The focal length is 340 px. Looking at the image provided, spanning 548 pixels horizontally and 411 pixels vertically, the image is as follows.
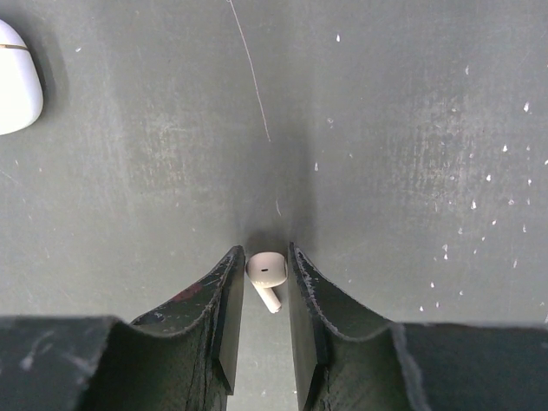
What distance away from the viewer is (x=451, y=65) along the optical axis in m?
0.120

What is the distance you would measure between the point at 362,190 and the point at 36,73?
0.467 feet

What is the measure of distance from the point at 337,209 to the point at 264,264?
3.9 cm

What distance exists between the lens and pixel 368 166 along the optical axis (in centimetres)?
13.5

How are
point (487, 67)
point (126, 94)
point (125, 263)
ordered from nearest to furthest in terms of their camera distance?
point (487, 67) < point (126, 94) < point (125, 263)

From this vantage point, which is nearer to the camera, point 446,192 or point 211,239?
point 446,192

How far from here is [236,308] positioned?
11.2 centimetres

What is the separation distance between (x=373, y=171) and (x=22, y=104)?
0.142 metres

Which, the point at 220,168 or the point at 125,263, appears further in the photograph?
the point at 125,263

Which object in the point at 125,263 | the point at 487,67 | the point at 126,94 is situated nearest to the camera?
the point at 487,67

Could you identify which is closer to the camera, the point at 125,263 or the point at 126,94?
the point at 126,94

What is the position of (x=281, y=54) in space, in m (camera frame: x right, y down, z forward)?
(0.003, -0.057, 0.127)

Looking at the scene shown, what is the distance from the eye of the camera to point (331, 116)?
0.432ft

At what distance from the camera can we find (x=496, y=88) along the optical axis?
0.120 meters

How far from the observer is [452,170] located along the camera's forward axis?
0.131 metres

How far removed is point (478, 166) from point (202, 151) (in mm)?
110

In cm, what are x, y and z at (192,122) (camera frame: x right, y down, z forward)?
(-3.4, -3.4, 14.1)

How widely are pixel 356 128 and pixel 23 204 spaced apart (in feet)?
0.533

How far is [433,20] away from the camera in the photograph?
4.58 inches

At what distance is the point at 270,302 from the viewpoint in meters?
0.156

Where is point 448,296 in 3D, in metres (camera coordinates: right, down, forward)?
(0.076, 0.040, 0.147)

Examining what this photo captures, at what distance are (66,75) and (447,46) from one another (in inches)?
5.94

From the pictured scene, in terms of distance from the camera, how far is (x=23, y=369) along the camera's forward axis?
0.031m
